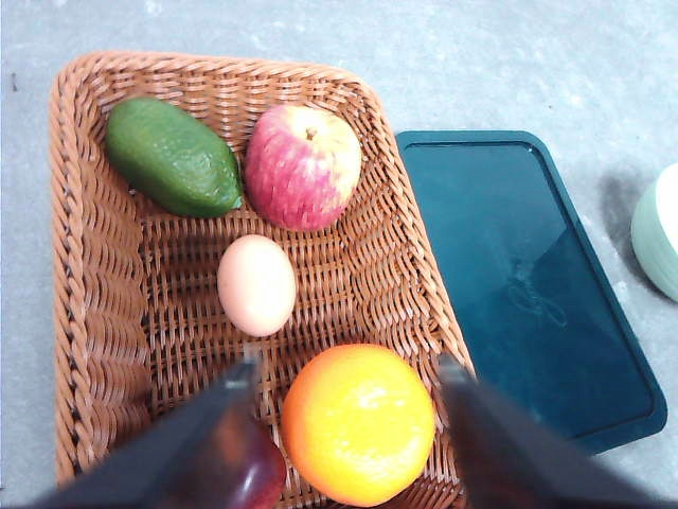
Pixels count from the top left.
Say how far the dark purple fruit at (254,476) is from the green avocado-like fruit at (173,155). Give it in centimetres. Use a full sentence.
In the real scene, the dark purple fruit at (254,476) and the green avocado-like fruit at (173,155) are separated by 17.1 cm, point to point.
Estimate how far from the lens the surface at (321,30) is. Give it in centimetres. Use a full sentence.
Relative to the camera, the surface at (321,30) sits at a depth of 44.1 cm.
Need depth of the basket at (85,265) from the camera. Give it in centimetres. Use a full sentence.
The estimated depth of the basket at (85,265) from the camera is 22.7 cm.
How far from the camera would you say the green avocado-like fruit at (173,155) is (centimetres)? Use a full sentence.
The green avocado-like fruit at (173,155) sits 26.6 cm from the camera.
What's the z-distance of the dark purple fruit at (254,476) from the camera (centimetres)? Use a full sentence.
The distance between the camera and the dark purple fruit at (254,476) comes out to 20.4 cm.
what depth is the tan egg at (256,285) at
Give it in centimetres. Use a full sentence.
The range from the camera to the tan egg at (256,285) is 26.0 cm.
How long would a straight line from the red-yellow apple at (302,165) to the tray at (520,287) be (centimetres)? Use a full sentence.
The red-yellow apple at (302,165) and the tray at (520,287) sit about 20.7 cm from each other.
